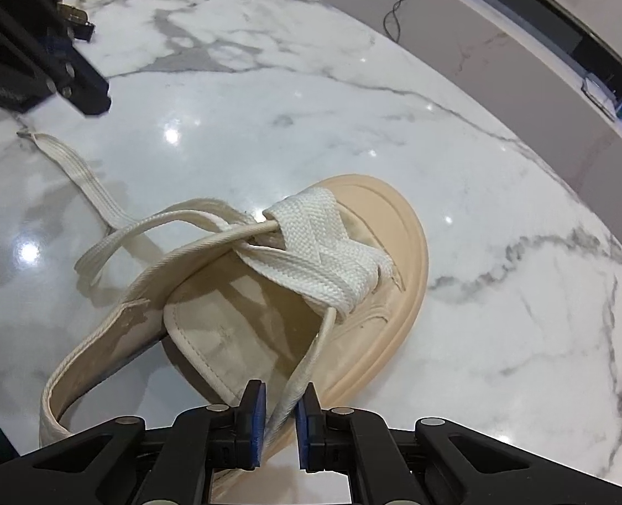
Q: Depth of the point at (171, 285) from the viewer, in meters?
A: About 0.165 meters from the camera.
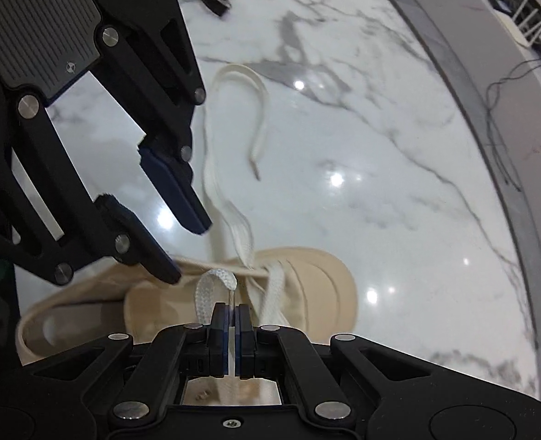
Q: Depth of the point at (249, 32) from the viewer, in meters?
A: About 0.379 meters from the camera.
